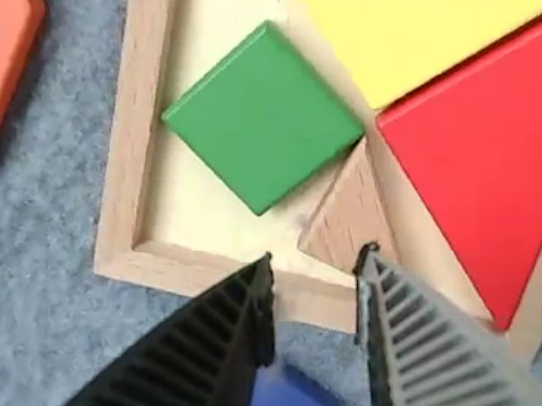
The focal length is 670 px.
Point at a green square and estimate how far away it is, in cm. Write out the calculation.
Position in the image: (264, 116)
Opposite edges: (214, 67), (311, 175)
Size in the image = sqrt((311 - 214)**2 + (175 - 67)**2) = 145 px
Actual size ~ 3.5 cm
Distance from the camera = focal length * actual size / size in the image = 670 * 3.5 / 145 = 16.2 cm
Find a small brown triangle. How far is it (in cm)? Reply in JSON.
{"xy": [348, 220], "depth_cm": 16.0}
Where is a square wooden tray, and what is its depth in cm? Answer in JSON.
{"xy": [126, 119], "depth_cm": 16.6}
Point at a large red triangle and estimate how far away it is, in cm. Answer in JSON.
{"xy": [519, 144], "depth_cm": 16.0}
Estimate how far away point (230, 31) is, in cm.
16.2
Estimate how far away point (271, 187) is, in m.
0.166
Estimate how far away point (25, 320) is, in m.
0.196
